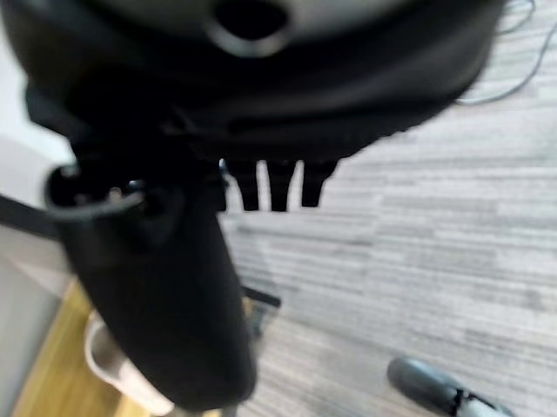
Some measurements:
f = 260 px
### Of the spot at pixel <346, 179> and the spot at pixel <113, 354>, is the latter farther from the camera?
no

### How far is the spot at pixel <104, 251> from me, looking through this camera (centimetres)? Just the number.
6.3

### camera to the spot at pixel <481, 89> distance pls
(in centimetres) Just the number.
58.3

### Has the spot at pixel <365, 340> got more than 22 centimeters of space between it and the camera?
yes

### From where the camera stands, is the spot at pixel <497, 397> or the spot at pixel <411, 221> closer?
spot at pixel <497, 397>

